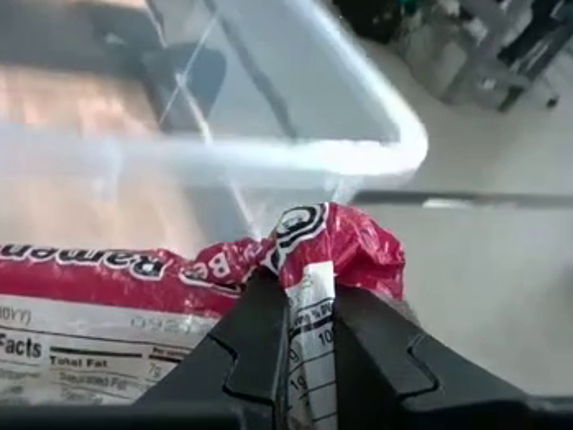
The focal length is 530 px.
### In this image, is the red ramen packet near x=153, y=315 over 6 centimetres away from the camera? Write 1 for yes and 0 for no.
1

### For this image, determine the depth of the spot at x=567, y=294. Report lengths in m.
Close to 2.184 metres.

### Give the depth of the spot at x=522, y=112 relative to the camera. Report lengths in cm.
Somewhere near 347.9 centimetres.

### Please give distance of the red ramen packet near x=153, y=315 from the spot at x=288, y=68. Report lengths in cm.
They're about 19.7 centimetres apart.

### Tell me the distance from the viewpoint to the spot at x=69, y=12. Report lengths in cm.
Depth: 42.5 centimetres.

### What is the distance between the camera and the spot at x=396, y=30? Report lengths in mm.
Somewhere near 3231 millimetres.

